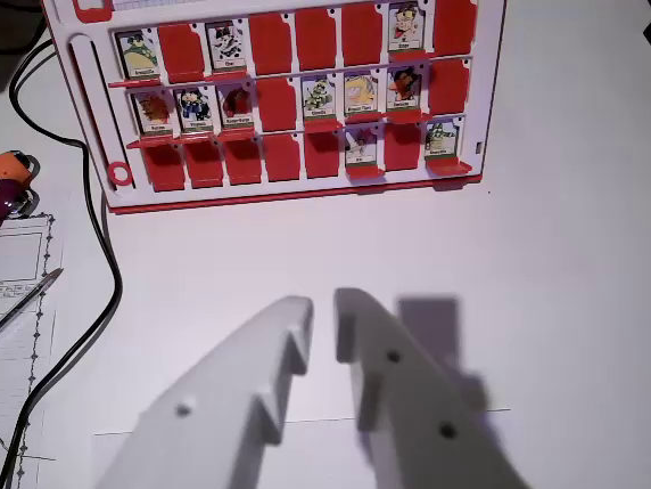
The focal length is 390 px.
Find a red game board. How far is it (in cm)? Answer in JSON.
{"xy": [287, 102], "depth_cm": 29.2}
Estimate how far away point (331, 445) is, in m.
0.276
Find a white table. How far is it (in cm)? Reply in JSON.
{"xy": [560, 262], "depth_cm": 30.5}
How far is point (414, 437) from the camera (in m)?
0.075
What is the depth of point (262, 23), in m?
0.267
